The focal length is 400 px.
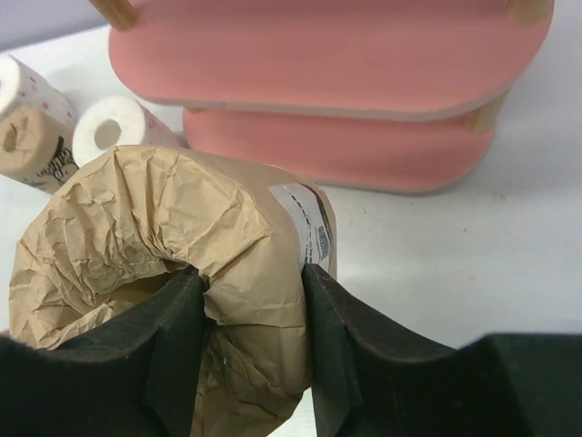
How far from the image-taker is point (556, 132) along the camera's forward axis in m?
0.460

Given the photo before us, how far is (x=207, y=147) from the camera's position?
530 millimetres

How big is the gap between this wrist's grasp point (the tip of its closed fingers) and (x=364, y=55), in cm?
23.8

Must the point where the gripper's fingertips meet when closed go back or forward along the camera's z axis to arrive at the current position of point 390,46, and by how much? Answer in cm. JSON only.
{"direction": "forward", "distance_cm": 16.8}

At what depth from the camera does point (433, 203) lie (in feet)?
1.546

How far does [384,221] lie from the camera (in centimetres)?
47.9

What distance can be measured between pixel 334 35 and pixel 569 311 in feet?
1.162

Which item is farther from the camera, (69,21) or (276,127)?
(69,21)

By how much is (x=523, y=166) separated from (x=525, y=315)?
16.4 cm

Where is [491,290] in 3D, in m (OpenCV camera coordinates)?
(0.212, 0.077, 0.433)

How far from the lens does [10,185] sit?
638mm

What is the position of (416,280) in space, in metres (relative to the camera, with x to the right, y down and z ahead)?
(0.140, 0.070, 0.453)

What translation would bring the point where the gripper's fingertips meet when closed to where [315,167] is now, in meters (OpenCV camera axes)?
(0.043, -0.081, 0.338)

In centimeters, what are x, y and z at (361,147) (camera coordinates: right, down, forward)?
(8.3, -8.5, 47.9)

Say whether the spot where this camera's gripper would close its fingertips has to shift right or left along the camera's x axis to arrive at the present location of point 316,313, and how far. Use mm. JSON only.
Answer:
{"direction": "right", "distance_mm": 21}

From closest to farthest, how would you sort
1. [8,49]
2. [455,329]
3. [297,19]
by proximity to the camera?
[297,19] → [455,329] → [8,49]

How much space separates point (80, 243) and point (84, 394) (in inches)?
3.43

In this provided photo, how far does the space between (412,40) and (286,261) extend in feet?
0.868

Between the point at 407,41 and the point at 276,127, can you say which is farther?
the point at 276,127

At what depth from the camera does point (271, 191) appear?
138 millimetres

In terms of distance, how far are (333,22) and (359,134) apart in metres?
0.168

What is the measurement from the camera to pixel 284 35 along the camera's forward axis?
345 mm

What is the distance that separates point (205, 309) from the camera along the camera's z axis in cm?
11.8

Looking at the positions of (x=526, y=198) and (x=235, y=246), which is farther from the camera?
(x=526, y=198)

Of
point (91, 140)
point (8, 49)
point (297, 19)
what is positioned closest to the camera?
point (297, 19)

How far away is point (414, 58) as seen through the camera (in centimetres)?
30.9

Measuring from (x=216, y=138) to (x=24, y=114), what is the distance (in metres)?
0.266
